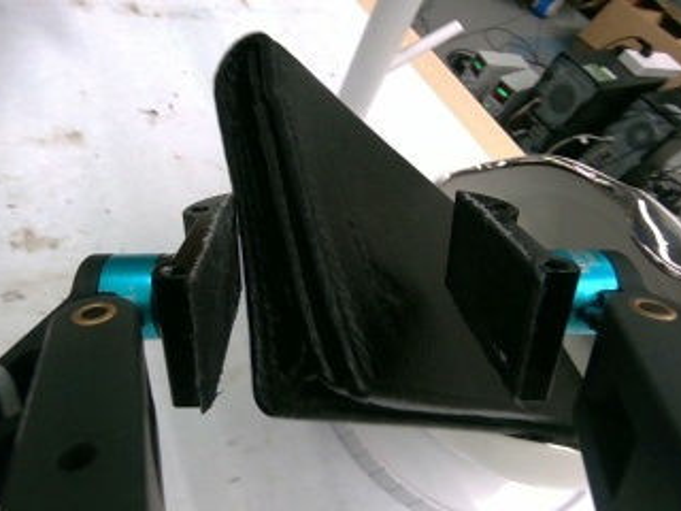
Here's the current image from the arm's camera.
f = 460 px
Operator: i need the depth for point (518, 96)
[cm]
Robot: roughly 154.6 cm
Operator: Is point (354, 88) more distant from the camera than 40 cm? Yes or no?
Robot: no
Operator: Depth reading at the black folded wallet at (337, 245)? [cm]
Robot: roughly 10.7 cm
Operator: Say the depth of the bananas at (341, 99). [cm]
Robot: can't see any bananas
